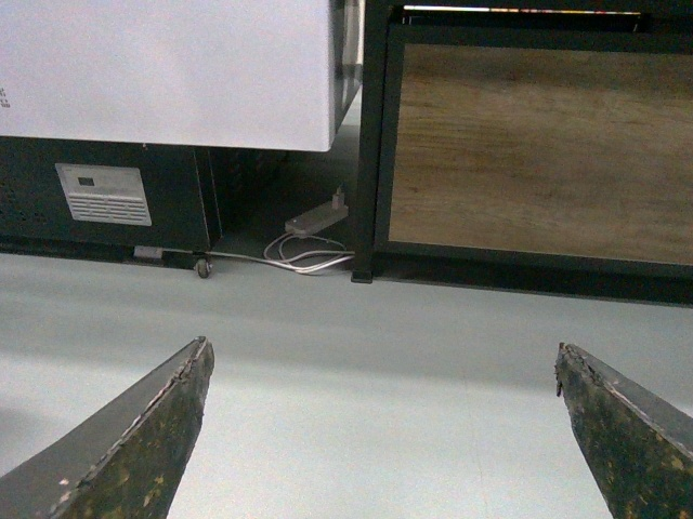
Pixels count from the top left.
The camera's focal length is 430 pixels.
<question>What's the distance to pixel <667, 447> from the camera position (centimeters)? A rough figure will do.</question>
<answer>7cm</answer>
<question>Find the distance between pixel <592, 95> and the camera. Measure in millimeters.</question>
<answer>780mm</answer>
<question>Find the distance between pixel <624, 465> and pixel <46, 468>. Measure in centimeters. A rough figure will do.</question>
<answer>10cm</answer>
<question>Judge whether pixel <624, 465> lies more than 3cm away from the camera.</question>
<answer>Yes</answer>
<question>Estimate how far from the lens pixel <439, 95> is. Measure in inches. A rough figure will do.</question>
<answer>32in</answer>
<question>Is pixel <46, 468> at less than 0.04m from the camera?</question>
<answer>No</answer>
